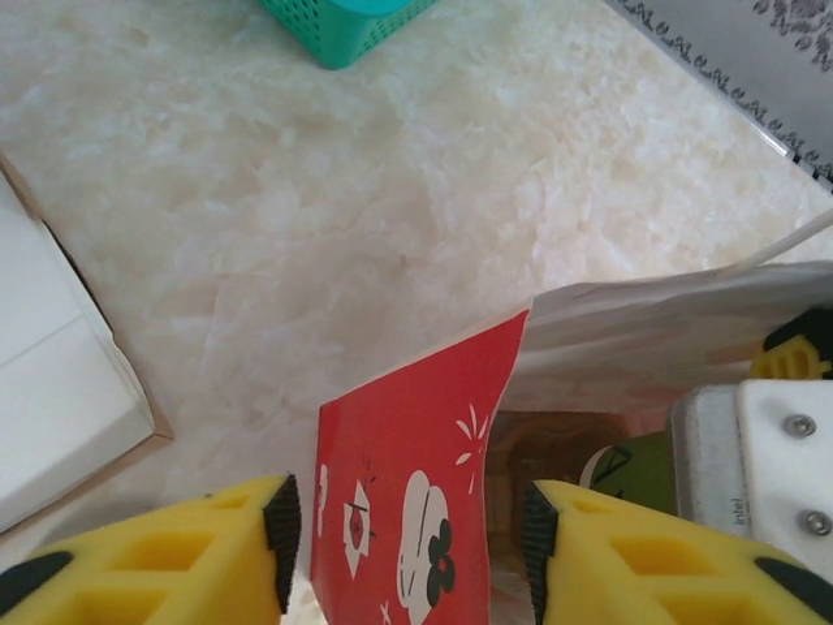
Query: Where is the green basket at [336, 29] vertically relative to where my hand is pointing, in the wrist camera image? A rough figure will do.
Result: up by 10 cm
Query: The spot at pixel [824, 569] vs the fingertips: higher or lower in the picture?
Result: lower
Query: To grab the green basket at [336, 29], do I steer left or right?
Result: left
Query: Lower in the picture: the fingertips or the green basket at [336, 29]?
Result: the fingertips
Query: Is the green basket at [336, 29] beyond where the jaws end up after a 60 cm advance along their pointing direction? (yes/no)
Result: no
